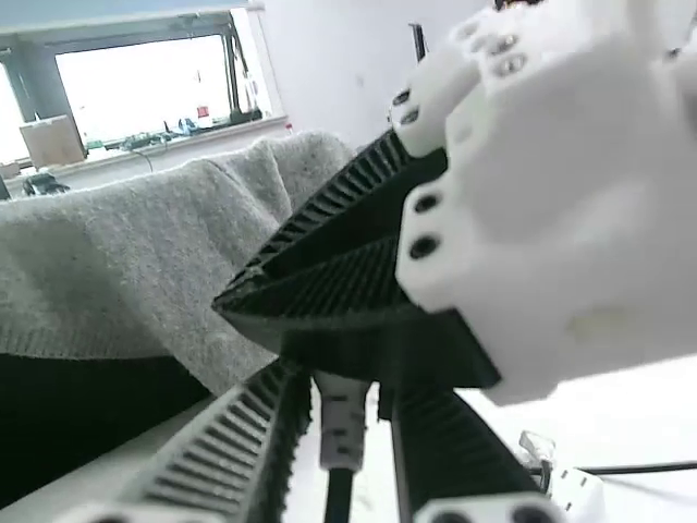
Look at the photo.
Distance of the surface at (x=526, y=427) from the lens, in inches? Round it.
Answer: 16 in
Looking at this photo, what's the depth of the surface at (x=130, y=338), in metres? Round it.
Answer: 0.40 m
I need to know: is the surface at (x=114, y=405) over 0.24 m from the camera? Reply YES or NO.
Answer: YES
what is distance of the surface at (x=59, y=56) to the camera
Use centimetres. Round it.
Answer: 299 cm
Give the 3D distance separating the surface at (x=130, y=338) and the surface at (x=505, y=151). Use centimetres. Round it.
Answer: 39 cm
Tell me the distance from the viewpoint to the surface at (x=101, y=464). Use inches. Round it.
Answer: 18 in
